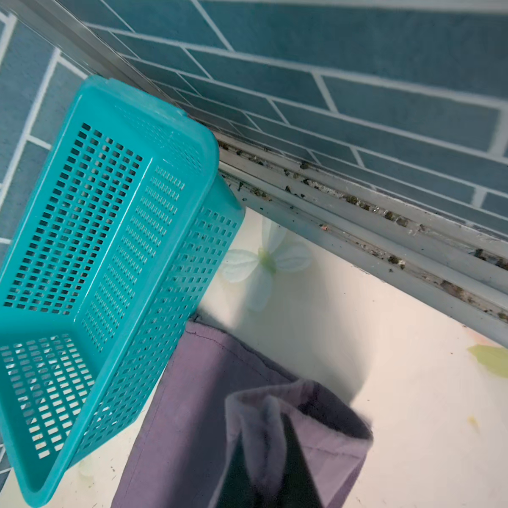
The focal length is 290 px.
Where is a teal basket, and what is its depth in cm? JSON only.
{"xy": [131, 221], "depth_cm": 41.5}
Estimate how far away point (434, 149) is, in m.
0.168
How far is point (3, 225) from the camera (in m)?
0.357
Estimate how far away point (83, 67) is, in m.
0.346
